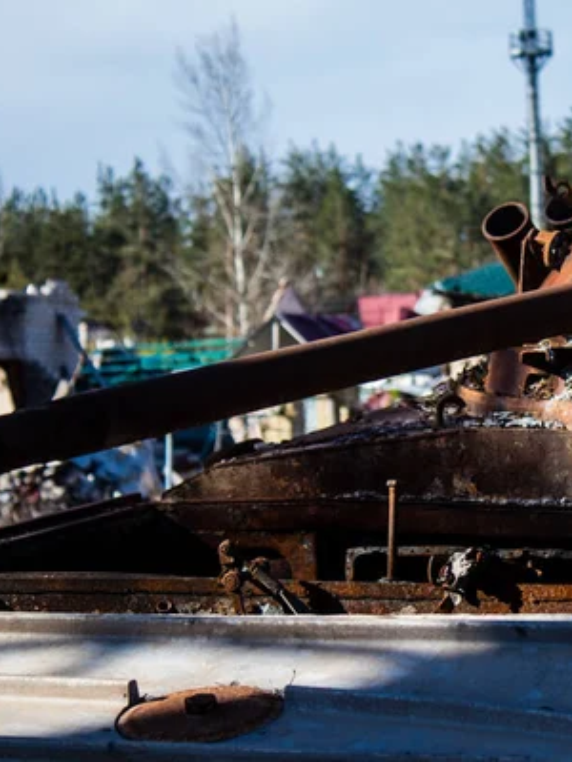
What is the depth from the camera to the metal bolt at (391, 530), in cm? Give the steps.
Edges: (392, 479), (391, 580)
True span across the view ≈ 29.6 cm
Span in pixels = √((392 - 391)² + (580 - 479)²) = 101 px
Focal length ≈ 1450 px
Distance from the camera = focal length × true span / span in pixels = 1450 × 29.6 / 101 = 425.0 cm
